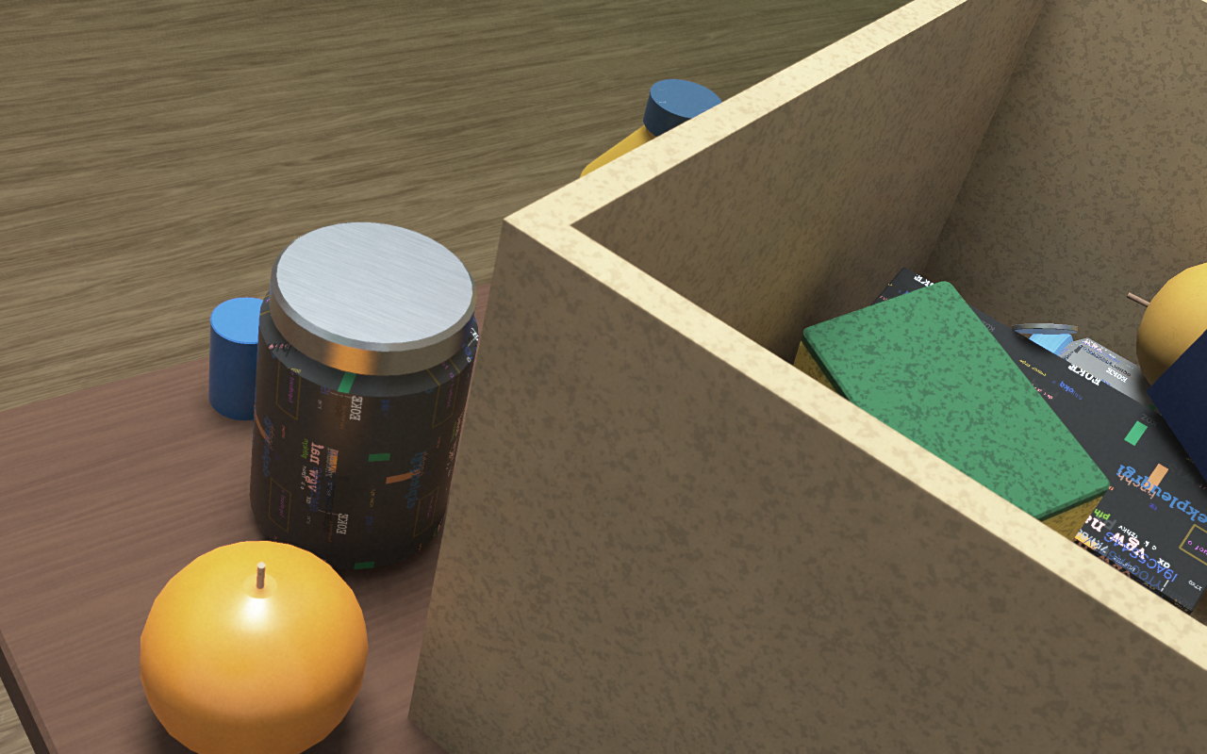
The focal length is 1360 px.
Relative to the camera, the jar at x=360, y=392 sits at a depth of 465 millimeters.
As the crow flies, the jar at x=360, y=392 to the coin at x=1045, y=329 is 265 millimeters.
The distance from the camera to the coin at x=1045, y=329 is 531 millimeters.
